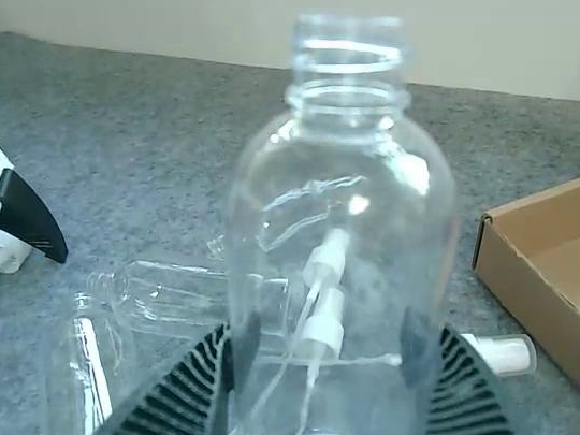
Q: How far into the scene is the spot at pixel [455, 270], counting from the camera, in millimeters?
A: The camera is 266 mm from the spot at pixel [455, 270].
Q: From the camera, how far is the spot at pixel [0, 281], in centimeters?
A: Around 30.7 cm.
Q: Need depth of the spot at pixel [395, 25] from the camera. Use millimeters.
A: Estimated at 426 mm.
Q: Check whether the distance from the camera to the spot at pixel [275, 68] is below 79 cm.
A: Yes
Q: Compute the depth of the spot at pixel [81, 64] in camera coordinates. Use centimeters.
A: I'd estimate 58.4 cm.
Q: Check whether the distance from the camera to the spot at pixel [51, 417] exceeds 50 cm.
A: No
